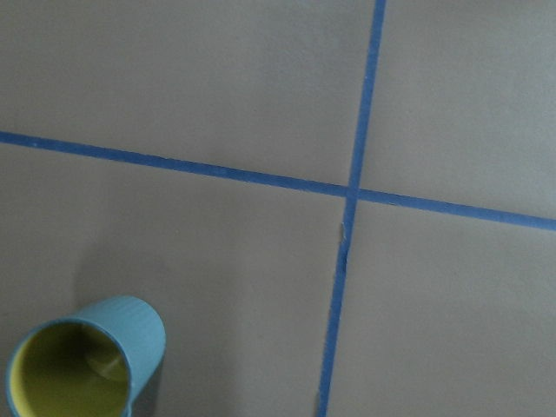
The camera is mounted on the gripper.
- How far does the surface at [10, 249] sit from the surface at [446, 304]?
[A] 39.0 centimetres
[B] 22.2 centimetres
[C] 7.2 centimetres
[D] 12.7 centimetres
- [A]
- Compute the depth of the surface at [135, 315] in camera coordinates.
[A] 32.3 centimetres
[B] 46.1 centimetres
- [A]
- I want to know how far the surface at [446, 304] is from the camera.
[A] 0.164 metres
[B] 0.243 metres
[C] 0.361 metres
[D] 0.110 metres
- [C]
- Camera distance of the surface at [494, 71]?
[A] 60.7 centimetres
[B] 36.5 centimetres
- [B]
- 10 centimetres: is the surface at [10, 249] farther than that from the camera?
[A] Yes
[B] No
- [A]
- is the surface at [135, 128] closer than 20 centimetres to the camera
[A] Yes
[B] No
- [B]
